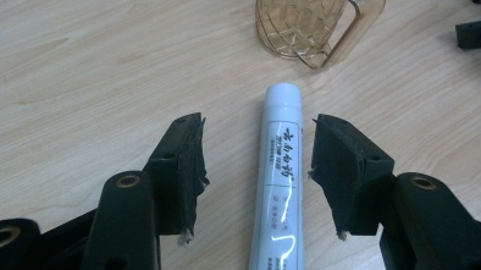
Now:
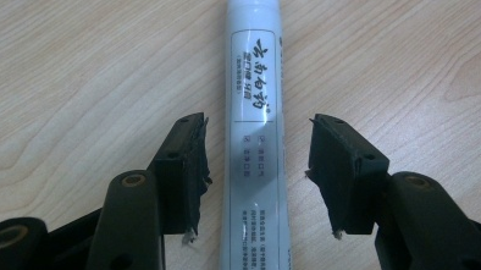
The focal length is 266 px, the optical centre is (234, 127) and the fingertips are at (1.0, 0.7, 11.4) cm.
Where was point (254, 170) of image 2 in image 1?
[280, 224]
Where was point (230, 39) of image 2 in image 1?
[266, 126]
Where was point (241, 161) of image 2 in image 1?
[269, 216]
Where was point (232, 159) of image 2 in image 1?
[263, 214]
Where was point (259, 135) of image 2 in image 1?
[285, 196]
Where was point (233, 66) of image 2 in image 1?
[268, 144]
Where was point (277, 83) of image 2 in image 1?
[299, 160]
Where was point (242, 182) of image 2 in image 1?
[269, 233]
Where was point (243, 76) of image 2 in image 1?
[275, 152]
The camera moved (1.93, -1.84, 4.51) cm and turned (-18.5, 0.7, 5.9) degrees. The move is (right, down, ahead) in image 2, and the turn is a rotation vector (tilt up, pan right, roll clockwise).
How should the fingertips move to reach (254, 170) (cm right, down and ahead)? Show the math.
Match in image 1: (280, 224)
Lens distortion: small
Without the rotation = (280, 224) rotated by (18.5, -0.7, -5.9) degrees = (279, 130)
Shift in y = 130 - 170 = -40 px
Pixels from centre = 130 - 127 = 3 px
Depth = (focal length * move down - pixels from centre * move ahead) / shift = (266 * (-1.84) - 3 * 4.51) / (-40) = (-489.44 - 13.53) / (-40) = -502.97 / (-40) = 12.6 cm
Right of the camera = (x - centre x) * depth / focal length = (254 - 234) * 12.6 / 266 = 0.9 cm
Down from the camera = (y - centre y) * depth / focal length = (170 - 127) * 12.6 / 266 = 2.0 cm
From the fingertips = (right, down, depth) - fingertips = (0.9, 2.0, 12.6) - (1.0, 0.7, 11.4) = (-0.1, 1.3, 1.2) cm
Between the fingers? maybe
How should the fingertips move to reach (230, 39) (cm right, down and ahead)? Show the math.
Match in image 1: (266, 126)
Lens distortion: small
Without the rotation = (266, 126) rotated by (18.5, -0.7, -5.9) degrees = (260, 34)
Shift in x = 260 - 230 = 30 px
Pixels from centre = 260 - 234 = 26 px
Depth = (focal length * move right - pixels from centre * move ahead) / shift = (266 * 1.93 - 26 * 4.51) / 30 = (513.38 - 117.26) / 30 = 396.12 / 30 = 13.2 cm
Right of the camera = (x - centre x) * depth / focal length = (230 - 234) * 13.2 / 266 = -0.2 cm
Down from the camera = (y - centre y) * depth / focal length = (39 - 127) * 13.2 / 266 = -4.4 cm
From the fingertips = (right, down, depth) - fingertips = (-0.2, -4.4, 13.2) - (1.0, 0.7, 11.4) = (-1.2, -5.1, 1.8) cm
Between the fingers? no
